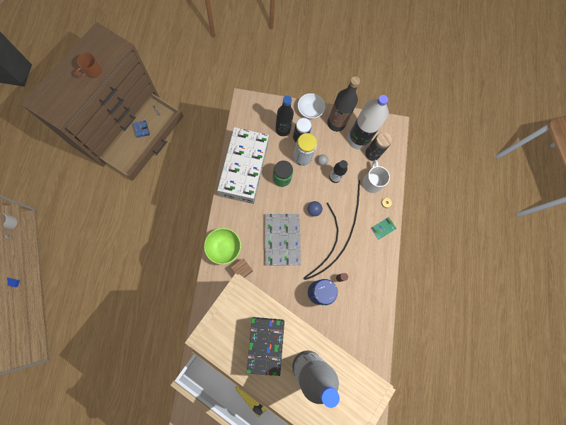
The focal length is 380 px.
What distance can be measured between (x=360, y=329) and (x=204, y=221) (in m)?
1.146

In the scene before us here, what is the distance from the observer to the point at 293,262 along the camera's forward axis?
4.473ft

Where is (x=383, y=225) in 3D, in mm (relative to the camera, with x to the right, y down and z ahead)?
(383, 50, 1431)

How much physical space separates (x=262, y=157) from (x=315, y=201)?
0.823ft

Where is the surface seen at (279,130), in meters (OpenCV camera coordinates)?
(-0.012, -0.313, 1.444)

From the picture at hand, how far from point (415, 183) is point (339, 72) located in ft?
2.814

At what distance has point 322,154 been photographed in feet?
4.732

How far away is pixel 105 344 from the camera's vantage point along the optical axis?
197.1 cm

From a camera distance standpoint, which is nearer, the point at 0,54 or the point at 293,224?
the point at 293,224

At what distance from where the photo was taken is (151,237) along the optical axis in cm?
211.0

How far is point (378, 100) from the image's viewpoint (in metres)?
1.204

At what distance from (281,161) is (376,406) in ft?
2.687

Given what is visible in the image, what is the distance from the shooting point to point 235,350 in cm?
92.4

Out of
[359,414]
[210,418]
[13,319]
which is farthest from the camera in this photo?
[13,319]

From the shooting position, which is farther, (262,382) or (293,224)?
(293,224)

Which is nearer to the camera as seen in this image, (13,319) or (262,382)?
(262,382)

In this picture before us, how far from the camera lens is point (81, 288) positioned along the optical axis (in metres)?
2.025

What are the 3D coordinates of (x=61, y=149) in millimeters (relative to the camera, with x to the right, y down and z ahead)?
(-1288, -364, 2188)

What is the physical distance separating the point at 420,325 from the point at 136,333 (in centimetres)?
154.7

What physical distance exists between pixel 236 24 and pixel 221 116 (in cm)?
65.8

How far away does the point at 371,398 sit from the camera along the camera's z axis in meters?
0.919

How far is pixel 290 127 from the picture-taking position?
144.2 cm

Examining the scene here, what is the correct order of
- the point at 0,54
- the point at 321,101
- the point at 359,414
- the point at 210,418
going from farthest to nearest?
the point at 0,54
the point at 321,101
the point at 210,418
the point at 359,414
